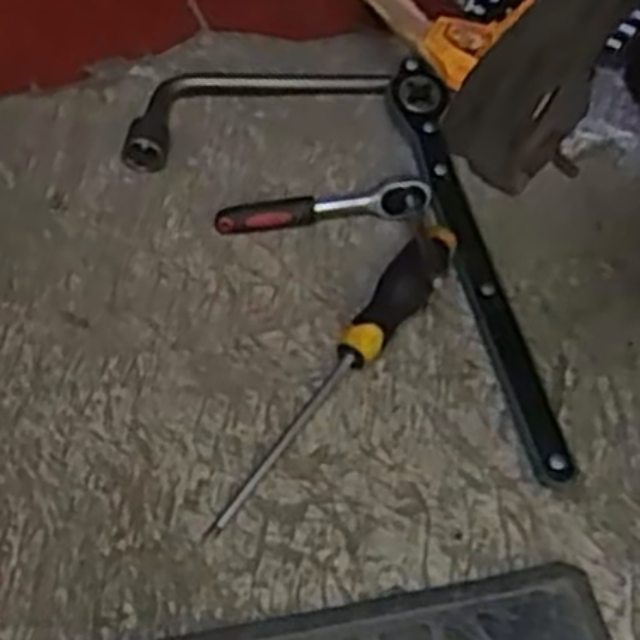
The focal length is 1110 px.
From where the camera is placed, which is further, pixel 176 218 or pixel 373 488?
pixel 176 218

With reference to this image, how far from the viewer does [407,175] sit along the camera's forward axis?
0.765 m

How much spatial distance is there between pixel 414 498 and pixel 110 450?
0.176 metres

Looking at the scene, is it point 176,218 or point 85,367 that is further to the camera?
point 176,218

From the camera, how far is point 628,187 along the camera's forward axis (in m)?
0.788

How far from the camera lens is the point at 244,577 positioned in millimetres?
597

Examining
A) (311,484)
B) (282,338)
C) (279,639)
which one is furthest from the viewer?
(282,338)

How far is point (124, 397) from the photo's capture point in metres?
0.662

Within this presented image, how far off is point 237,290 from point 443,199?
0.155 m

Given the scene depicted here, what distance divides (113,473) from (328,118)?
330 millimetres

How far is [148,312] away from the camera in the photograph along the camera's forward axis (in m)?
0.705

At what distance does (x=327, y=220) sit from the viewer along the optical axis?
74.9 centimetres

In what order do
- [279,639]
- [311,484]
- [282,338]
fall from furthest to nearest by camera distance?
[282,338], [311,484], [279,639]

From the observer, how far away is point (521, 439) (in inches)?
26.16

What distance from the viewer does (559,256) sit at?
0.745 metres

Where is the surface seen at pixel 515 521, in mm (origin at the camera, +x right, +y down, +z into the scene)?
(109, 113, 633)

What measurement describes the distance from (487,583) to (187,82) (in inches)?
16.90

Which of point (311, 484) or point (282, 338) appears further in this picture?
point (282, 338)

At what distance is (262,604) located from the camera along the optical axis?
0.588 meters

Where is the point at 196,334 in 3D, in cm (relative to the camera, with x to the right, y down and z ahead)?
(-7.8, 0.9, 69.8)

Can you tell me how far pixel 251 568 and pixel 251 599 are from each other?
18 mm

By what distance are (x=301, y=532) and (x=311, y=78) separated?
0.367 m

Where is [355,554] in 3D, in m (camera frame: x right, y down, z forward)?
(0.019, 0.128, 0.611)
